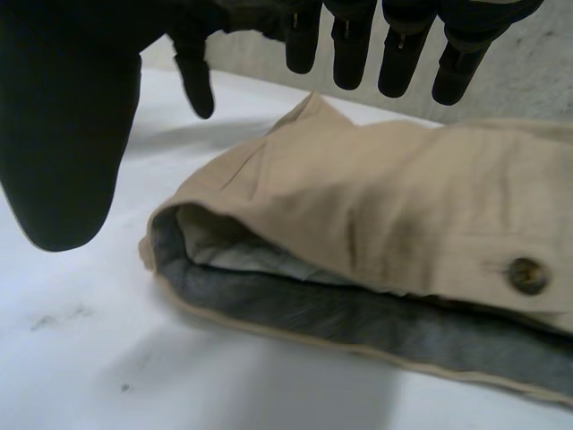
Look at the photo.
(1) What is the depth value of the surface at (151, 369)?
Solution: The surface at (151, 369) sits about 167 millimeters away.
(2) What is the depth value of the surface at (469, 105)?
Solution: The surface at (469, 105) sits about 632 millimeters away.
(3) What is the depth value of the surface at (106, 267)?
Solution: The surface at (106, 267) sits about 220 millimeters away.
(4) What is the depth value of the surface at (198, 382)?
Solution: The surface at (198, 382) sits about 162 millimeters away.
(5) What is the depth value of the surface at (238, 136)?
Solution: The surface at (238, 136) sits about 429 millimeters away.
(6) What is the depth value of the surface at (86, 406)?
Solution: The surface at (86, 406) sits about 150 millimeters away.
